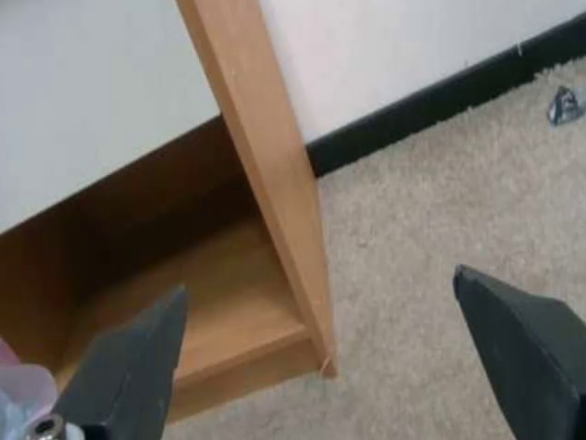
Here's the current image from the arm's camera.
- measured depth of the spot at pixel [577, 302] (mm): 504
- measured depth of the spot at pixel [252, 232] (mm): 673
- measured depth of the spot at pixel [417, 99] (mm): 803
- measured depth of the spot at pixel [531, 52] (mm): 783
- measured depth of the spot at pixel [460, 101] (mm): 809
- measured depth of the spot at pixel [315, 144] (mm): 828
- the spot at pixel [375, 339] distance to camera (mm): 553
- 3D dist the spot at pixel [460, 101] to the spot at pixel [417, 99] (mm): 79
